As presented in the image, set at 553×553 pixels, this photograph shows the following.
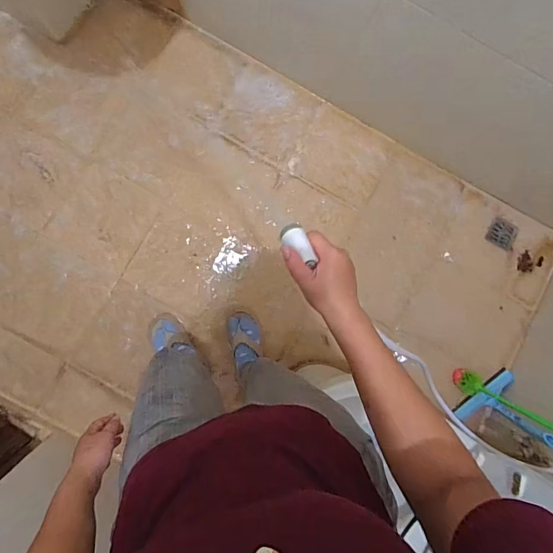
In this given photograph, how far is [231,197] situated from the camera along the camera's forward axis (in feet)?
4.277

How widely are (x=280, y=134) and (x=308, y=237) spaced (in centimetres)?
94.4

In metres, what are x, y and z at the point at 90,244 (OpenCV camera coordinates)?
(-0.603, -0.114, 1.258)

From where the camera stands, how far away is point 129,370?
1259mm

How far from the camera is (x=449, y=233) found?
54.61 inches

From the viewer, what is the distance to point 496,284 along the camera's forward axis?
4.619 ft

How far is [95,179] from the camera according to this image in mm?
1253

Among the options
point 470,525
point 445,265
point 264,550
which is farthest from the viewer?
point 445,265

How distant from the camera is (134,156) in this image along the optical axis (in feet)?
4.112

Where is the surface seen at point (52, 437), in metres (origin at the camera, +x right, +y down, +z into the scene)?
(-0.649, 0.445, 1.210)

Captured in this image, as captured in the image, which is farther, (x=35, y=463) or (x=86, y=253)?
(x=86, y=253)

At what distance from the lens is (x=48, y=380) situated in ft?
4.092

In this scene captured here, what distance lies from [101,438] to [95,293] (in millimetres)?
785

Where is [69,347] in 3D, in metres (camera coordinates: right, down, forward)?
(-0.646, 0.208, 1.266)

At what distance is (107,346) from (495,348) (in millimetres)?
1270

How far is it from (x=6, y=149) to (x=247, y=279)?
891mm

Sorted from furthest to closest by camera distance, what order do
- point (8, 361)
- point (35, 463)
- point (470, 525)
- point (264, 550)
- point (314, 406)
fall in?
point (8, 361), point (35, 463), point (314, 406), point (470, 525), point (264, 550)

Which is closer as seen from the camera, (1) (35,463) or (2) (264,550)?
(2) (264,550)

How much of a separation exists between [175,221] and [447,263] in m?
0.941

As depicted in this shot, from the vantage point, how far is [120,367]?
4.135ft

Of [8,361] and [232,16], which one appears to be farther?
[8,361]

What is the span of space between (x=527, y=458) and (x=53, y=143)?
1.673m

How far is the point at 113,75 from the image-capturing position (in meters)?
1.195
